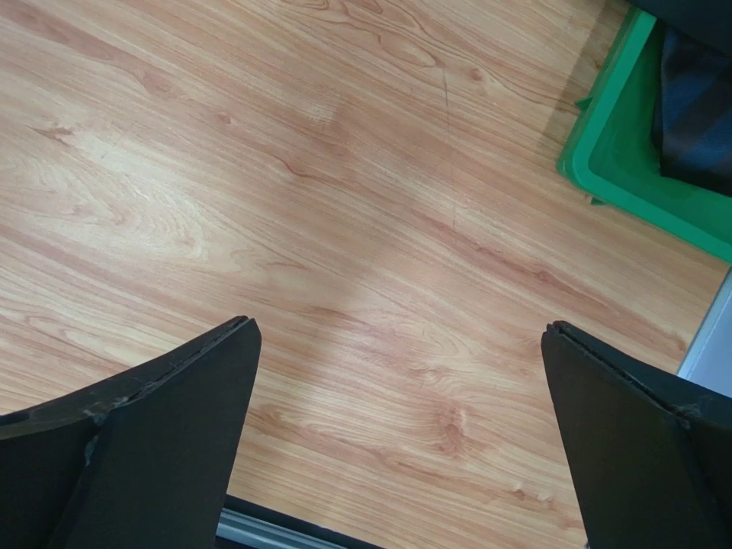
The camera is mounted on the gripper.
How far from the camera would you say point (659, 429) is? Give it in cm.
7.8
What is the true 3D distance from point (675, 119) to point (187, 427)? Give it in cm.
36.4
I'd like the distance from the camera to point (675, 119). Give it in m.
0.326
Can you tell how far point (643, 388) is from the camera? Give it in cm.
8.6
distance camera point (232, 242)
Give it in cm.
36.2
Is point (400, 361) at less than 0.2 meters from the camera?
no
